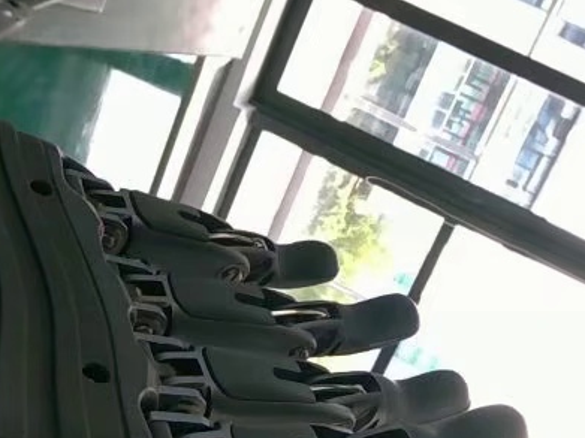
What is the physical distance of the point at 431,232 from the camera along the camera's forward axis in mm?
2514

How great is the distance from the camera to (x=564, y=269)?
7.586 ft

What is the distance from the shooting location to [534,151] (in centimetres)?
234.6

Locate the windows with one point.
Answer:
(525, 184)

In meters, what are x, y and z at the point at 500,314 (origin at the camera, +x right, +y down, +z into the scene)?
(0.814, 0.373, 2.455)

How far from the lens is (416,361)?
8.626ft

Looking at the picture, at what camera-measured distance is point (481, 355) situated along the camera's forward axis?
98.84 inches

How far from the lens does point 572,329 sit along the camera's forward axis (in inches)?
92.28

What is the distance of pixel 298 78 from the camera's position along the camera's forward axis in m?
2.590

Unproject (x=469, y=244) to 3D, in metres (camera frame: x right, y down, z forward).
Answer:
(0.696, 0.099, 2.471)

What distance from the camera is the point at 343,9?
2.500 meters
